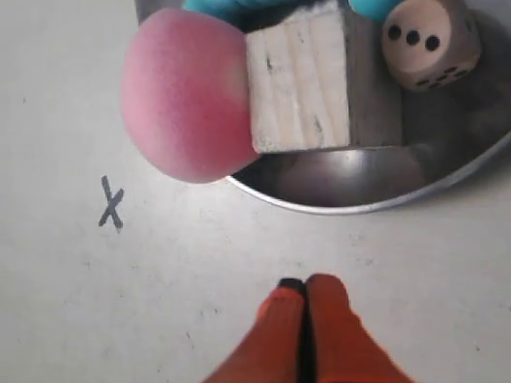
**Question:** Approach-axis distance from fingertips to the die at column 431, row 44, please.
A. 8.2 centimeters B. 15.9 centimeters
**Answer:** A

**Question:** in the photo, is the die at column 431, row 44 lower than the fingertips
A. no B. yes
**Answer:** A

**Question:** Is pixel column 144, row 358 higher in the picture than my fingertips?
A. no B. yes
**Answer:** A

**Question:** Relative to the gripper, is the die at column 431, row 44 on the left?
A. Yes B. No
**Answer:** B

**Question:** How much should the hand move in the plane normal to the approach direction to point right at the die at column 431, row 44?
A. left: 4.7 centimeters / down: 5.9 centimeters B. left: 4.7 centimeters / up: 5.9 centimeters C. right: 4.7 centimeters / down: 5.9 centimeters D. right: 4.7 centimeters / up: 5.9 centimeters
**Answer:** D

